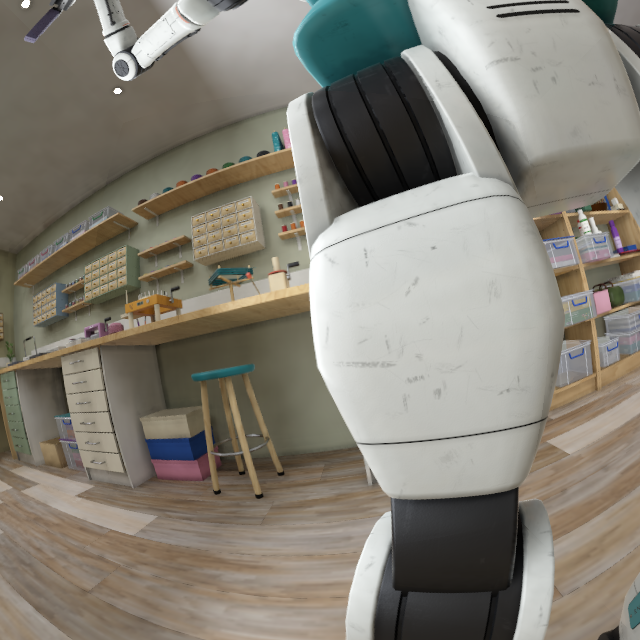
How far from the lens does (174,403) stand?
174.1 cm

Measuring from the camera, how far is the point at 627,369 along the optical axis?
43.10 inches

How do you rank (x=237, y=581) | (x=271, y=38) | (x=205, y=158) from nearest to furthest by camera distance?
(x=237, y=581) < (x=271, y=38) < (x=205, y=158)

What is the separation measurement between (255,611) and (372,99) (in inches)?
35.79

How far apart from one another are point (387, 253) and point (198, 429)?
64.20 inches

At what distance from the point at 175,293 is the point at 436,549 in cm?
199.6

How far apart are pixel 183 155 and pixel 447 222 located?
244.7 cm

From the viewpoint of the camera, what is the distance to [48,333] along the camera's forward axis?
6.555 ft

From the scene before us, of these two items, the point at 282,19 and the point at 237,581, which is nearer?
the point at 237,581

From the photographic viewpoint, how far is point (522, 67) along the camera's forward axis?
8.6 centimetres

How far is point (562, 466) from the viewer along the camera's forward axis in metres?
0.690

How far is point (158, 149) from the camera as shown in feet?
6.066

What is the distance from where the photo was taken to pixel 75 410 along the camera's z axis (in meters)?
1.278

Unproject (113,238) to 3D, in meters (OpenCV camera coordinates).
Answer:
(-1.701, -0.671, 1.919)

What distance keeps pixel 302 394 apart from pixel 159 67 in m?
2.212

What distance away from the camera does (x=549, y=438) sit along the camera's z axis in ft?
3.019

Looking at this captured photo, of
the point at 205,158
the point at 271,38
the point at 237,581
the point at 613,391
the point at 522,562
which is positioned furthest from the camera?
the point at 205,158

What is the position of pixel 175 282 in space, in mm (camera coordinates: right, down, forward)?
(-976, -253, 1794)

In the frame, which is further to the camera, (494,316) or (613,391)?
(613,391)

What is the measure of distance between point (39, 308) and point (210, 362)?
6.688 feet

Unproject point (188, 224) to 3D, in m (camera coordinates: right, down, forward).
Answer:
(-0.914, -0.664, 1.813)

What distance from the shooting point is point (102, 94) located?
1.092 m

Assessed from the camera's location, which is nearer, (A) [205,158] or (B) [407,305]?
(B) [407,305]
